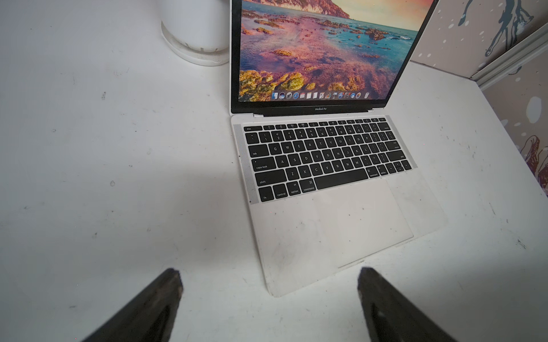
By how much should the gripper move forward to bring its tips level with the laptop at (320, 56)? Tell me briefly.
Answer:
I'd say 22.6 centimetres.
How far does the laptop sit to either side of the jaws? Tell me briefly.
Answer:
About 6.6 centimetres to the right, I think.
in gripper frame, up/down to the laptop? Tell me briefly.
Answer:
Should be 9.6 centimetres up.
